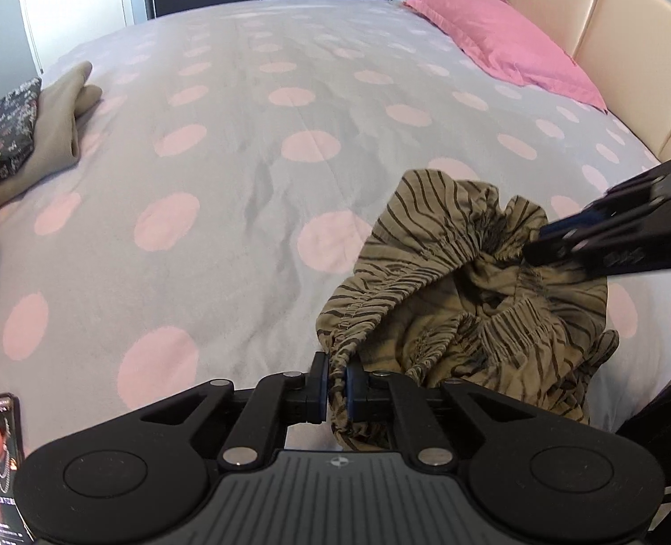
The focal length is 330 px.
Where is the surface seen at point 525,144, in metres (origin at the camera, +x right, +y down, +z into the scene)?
(0.311, -0.213, 0.453)

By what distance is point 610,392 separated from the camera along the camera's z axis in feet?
0.752

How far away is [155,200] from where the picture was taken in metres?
0.313

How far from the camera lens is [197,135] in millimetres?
384

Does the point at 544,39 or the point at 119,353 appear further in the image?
the point at 544,39

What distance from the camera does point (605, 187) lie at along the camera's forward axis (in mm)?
425

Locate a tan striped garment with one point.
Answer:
(470, 312)

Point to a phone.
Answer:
(1,468)

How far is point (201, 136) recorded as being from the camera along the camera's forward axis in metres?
0.383

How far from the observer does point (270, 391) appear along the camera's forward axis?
0.090 m

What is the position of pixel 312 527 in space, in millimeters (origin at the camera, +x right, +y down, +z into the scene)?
(-4, 41, 42)

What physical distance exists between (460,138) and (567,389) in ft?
1.223

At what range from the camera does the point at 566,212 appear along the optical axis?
365 millimetres

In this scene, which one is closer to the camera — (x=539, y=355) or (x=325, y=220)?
(x=539, y=355)

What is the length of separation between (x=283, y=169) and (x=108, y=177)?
227 mm

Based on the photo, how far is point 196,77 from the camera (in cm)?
50.5

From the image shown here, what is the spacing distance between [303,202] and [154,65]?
605 mm

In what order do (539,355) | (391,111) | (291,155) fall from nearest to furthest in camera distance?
1. (539,355)
2. (291,155)
3. (391,111)

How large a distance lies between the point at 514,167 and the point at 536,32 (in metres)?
0.774

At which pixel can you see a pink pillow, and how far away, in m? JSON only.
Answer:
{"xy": [506, 50], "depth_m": 0.657}

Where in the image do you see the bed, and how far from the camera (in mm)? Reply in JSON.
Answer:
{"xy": [248, 197], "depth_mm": 322}
